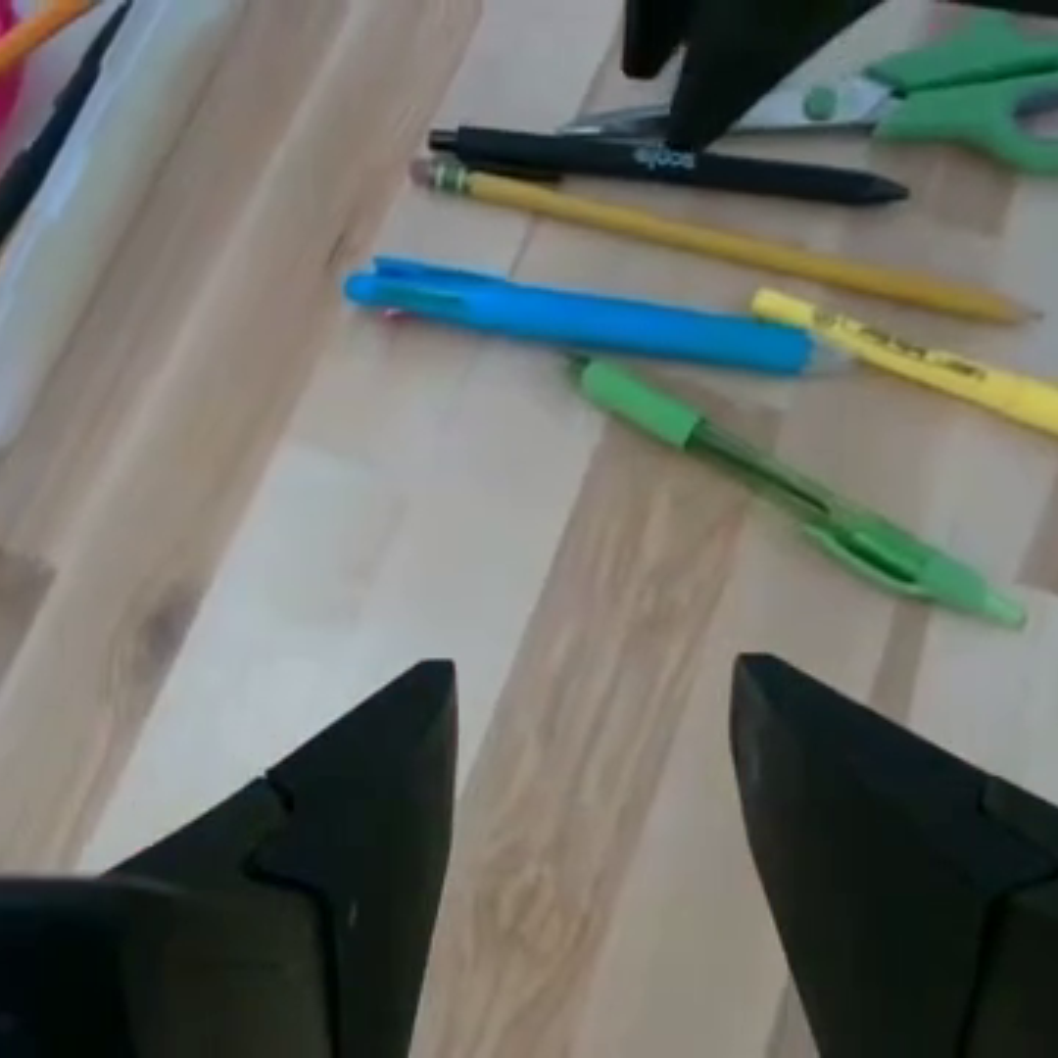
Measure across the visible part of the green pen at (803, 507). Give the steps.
Real size ≈ 13.3 cm
Opposite edges: (580, 378), (1012, 628)
Apparent size = sqrt((1012 - 580)^2 + (628 - 378)^2) = 499 px
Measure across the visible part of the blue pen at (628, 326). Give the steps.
Real size ≈ 14.5 cm
Opposite edges: (348, 280), (841, 361)
Apparent size = sqrt((841 - 348)^2 + (361 - 280)^2) = 500 px
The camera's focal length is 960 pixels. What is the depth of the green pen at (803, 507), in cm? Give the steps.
Depth = focal length * real size / apparent size = 960 * 13.3 / 499 = 25.6 cm
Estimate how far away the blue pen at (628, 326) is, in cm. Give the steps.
Depth = focal length * real size / apparent size = 960 * 14.5 / 500 = 27.8 cm
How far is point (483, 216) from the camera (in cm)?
29.4
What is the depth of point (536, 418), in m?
0.275
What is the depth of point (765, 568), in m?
0.259
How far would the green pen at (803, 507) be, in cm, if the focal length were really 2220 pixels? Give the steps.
Depth = focal length * real size / apparent size = 2220 * 13.3 / 499 = 59.2 cm
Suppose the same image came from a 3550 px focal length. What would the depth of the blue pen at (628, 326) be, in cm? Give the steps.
Depth = focal length * real size / apparent size = 3550 * 14.5 / 500 = 103.0 cm
